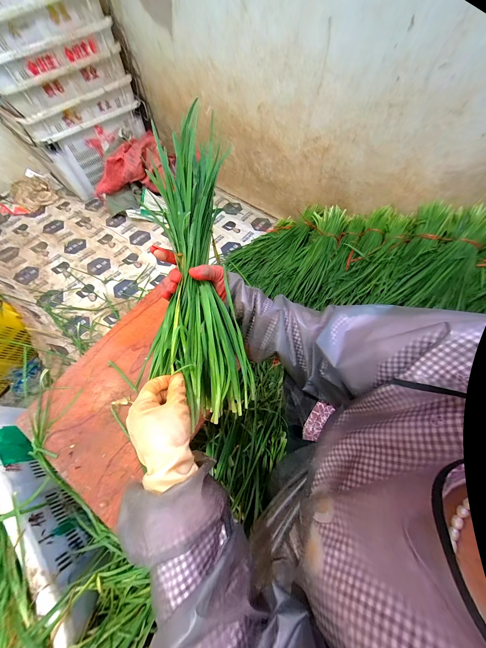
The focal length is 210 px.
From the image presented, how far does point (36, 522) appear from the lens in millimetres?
501

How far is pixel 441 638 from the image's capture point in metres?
0.131

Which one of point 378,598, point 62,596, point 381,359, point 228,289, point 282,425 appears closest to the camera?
point 378,598

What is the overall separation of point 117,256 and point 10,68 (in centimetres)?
92.4

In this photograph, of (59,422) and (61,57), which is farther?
(61,57)

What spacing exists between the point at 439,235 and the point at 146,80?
2.103 m

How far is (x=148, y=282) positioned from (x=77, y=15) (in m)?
1.438

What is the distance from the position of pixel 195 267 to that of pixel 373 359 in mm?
288

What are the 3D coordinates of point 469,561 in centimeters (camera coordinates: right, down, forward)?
(15.3, 16.1, 14.4)

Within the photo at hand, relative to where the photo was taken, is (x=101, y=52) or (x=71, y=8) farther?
(x=101, y=52)

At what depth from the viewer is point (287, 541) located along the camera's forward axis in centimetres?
36.7

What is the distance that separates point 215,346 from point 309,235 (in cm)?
98.7

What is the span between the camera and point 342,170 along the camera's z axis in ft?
3.204

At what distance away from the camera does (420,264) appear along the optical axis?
2.569 feet

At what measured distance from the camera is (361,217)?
0.986 metres

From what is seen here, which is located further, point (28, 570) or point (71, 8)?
point (71, 8)

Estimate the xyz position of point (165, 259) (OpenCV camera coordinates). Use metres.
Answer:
(-0.135, -0.113, 0.370)

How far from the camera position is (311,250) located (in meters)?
0.987

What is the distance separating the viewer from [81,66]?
47.48 inches

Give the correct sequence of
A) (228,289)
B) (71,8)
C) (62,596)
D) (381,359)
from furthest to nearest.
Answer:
(71,8)
(62,596)
(228,289)
(381,359)

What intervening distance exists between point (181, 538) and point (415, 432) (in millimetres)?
254

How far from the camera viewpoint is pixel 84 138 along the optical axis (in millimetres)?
1364

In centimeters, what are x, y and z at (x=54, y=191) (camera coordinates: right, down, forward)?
(-143.8, -101.1, 161.4)
